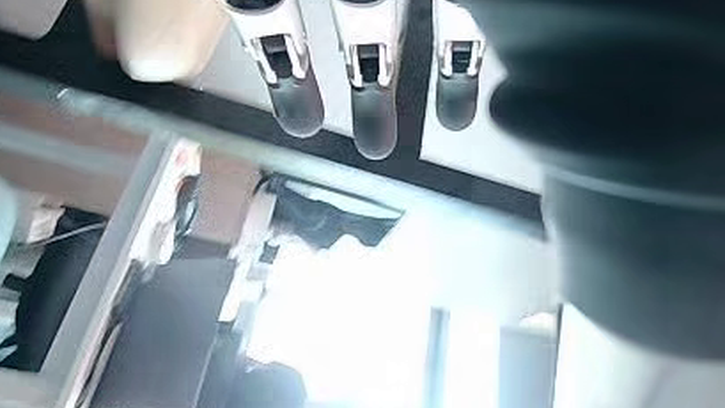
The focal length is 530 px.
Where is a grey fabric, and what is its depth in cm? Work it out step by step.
Location: (151, 378)
Edge pixels: (122, 326), (211, 351)
Span in pixels = √((211 - 122)² + (351 - 326)²) = 92 px
True span ≈ 17.9 cm
Distance from the camera = focal length × true span / span in pixels = 530 × 17.9 / 92 = 103.1 cm
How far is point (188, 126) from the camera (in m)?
0.252
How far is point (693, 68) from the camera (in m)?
0.057
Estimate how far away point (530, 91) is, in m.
0.065
